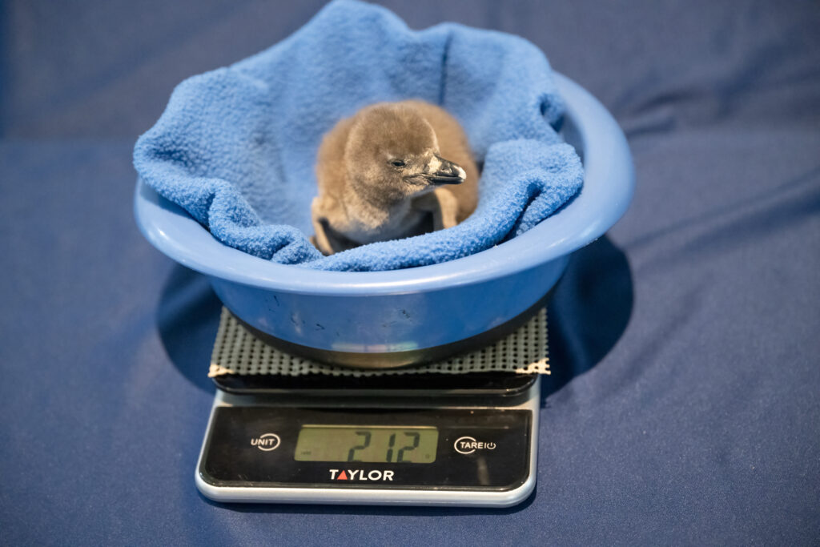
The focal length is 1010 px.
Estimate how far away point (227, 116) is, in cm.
53.6
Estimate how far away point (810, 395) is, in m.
0.505
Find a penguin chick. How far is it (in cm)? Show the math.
Position in the image: (391, 175)
Opposite edges: (312, 213), (467, 139)
Size in pixels = sqrt((467 - 312)**2 + (213 - 139)**2) = 172 px
True size ~ 9.1 cm
Distance from the camera = focal length * true size / size in pixels = 1010 * 9.1 / 172 = 53.4 cm
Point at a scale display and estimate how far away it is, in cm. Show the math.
Position in the image: (367, 444)
Opposite edges: (297, 444), (436, 444)
Size in pixels = 436 - 297 = 139 px
True size ~ 6.7 cm
Distance from the camera = focal length * true size / size in pixels = 1010 * 6.7 / 139 = 48.7 cm
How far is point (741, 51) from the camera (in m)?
0.669
